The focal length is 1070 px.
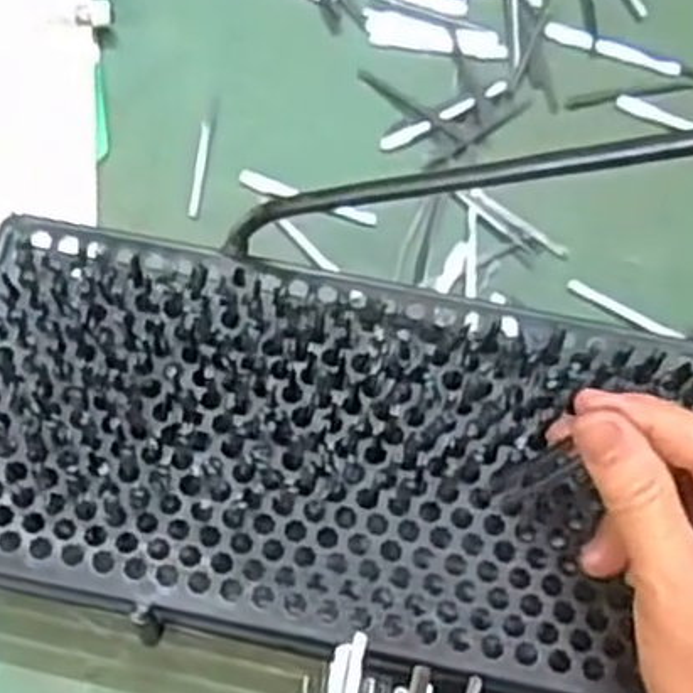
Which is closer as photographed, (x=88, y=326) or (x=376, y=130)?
(x=88, y=326)

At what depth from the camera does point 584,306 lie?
51.0 cm

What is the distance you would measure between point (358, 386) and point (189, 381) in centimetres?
6.4

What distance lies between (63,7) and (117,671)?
1.062 ft

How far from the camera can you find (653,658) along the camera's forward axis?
32.9cm

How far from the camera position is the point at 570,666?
375 mm

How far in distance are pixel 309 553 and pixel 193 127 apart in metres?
0.242

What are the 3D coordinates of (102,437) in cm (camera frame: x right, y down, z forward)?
(-9.2, 3.4, 39.3)

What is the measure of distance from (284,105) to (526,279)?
0.147 m

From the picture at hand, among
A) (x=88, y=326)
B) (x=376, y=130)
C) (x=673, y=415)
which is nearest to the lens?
(x=673, y=415)

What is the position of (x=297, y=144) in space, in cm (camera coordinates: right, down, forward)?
(-2.5, -9.8, 52.9)

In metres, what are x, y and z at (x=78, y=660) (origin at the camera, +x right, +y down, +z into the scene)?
(-0.110, 0.129, 0.423)

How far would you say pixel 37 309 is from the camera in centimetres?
40.9

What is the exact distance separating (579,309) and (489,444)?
132 mm

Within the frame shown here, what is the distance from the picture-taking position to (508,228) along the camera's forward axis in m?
0.518

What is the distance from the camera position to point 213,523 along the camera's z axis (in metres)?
0.385

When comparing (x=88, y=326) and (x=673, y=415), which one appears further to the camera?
(x=88, y=326)

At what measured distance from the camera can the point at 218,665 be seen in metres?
0.431

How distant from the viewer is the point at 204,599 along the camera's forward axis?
37.3cm

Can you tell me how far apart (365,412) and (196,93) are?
0.218 meters

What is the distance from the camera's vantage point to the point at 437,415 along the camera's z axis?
404 millimetres

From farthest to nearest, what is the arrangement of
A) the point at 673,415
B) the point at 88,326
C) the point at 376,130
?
the point at 376,130 → the point at 88,326 → the point at 673,415
